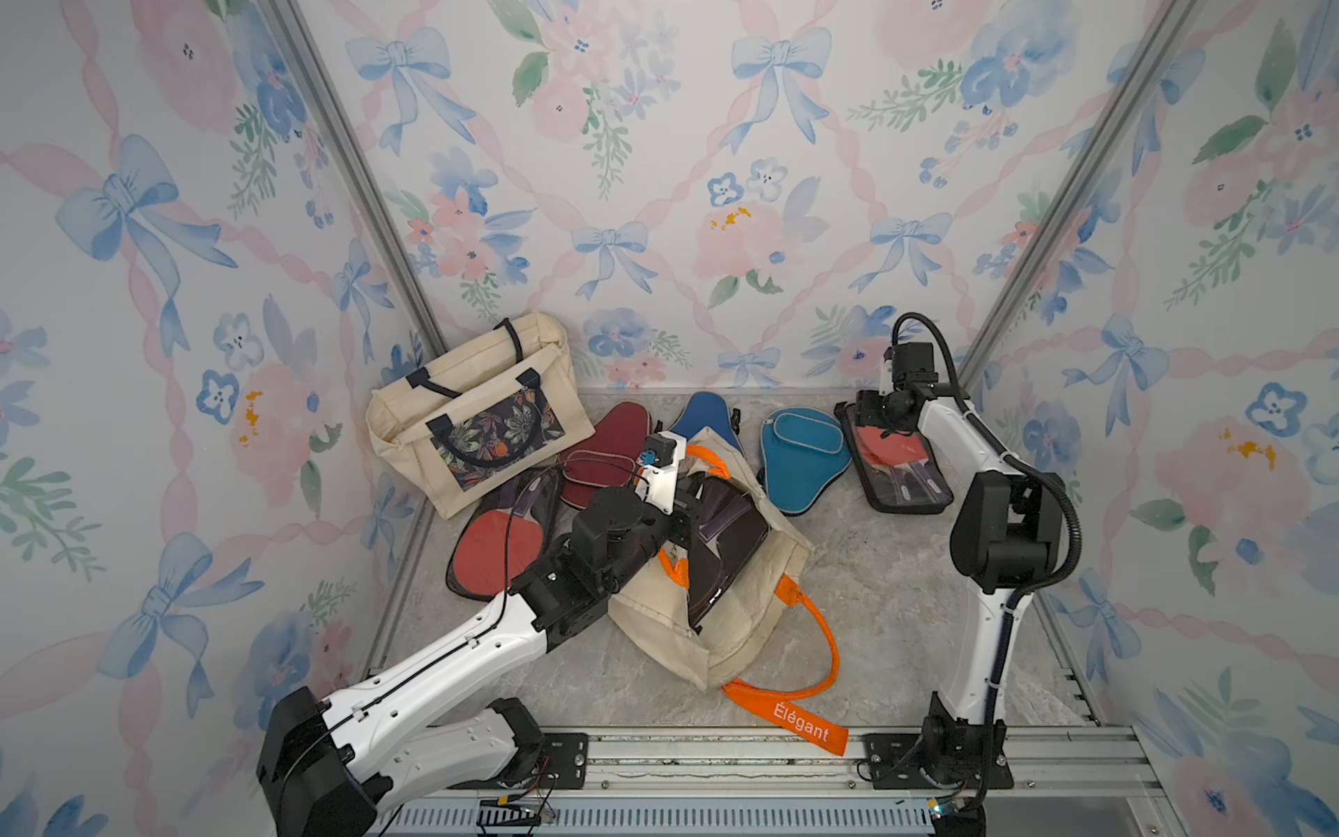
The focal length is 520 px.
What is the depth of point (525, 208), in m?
0.931
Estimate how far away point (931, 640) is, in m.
0.875
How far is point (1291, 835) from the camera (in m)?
0.585
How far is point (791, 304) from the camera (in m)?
1.087
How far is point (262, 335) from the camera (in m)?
0.665
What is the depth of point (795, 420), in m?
1.119
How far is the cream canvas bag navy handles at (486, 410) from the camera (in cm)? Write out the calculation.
Physical size ≈ 26.1 cm
Edge pixels: (449, 352), (522, 468)
Apparent size = √((522 - 449)² + (468 - 352)²) = 137 px
Distance from the camera = focal length · physical size / apparent size = 520 · 26.1 / 137 = 99.1 cm
